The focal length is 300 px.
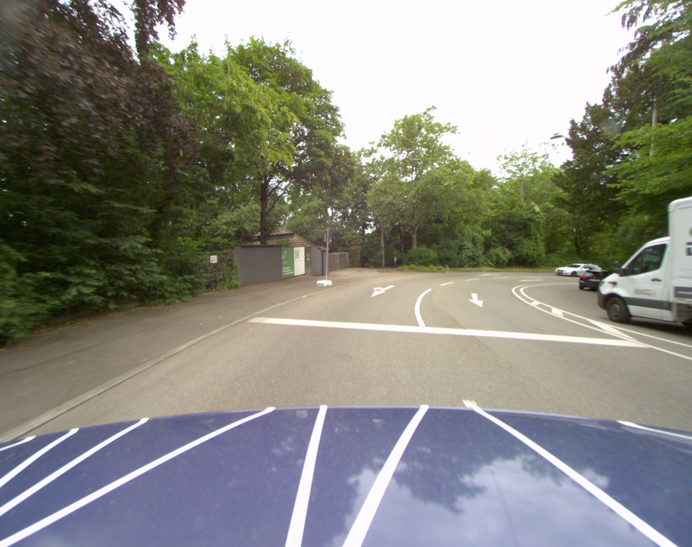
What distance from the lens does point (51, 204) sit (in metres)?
5.55

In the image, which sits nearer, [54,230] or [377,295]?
[54,230]

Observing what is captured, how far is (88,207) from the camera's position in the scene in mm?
6118

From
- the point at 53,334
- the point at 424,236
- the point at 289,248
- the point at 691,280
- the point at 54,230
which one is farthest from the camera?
the point at 424,236

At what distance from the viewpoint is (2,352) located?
13.9 feet

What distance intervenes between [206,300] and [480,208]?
27941 mm

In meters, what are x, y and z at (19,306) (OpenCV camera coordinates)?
(-5.68, 0.57, 4.82)

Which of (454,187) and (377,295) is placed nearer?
(377,295)

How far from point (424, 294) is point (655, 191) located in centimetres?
858

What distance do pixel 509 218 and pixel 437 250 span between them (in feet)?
37.8

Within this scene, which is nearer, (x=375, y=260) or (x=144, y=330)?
(x=144, y=330)

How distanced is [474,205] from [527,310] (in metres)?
20.1

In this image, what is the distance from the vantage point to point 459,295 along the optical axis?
15552 millimetres

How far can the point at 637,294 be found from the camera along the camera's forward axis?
8022mm

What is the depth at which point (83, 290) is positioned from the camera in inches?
232

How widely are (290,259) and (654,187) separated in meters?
16.1

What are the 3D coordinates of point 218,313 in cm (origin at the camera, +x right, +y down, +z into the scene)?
(-354, 110, 808)

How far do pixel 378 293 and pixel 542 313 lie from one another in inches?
253

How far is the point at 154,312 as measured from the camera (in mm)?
7905

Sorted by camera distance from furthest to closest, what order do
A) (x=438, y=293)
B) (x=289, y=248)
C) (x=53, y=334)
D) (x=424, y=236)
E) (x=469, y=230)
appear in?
(x=424, y=236), (x=469, y=230), (x=289, y=248), (x=438, y=293), (x=53, y=334)

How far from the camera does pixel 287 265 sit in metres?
18.2

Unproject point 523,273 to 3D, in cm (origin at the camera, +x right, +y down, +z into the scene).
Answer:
(2091, -18, 3716)

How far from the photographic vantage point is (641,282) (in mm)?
7731
